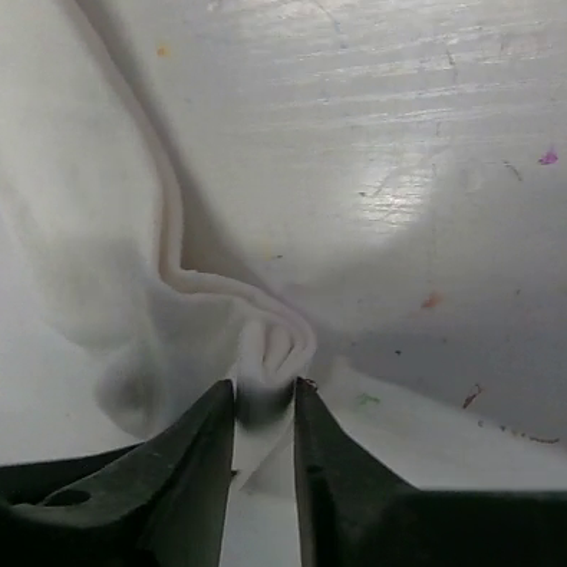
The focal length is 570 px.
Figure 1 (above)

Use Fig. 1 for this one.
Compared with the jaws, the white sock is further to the left in the image.
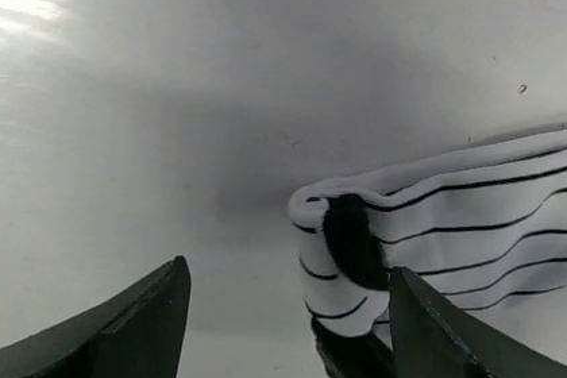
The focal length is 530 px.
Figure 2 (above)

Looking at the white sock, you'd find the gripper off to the left in this shot.
